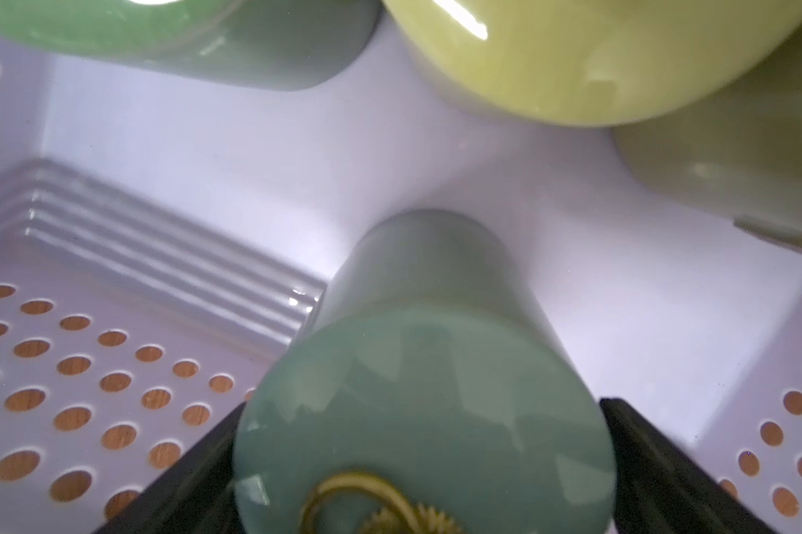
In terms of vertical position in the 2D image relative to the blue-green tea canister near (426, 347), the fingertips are further down.
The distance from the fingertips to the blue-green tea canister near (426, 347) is 4.2 centimeters.
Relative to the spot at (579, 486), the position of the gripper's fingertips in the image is higher.
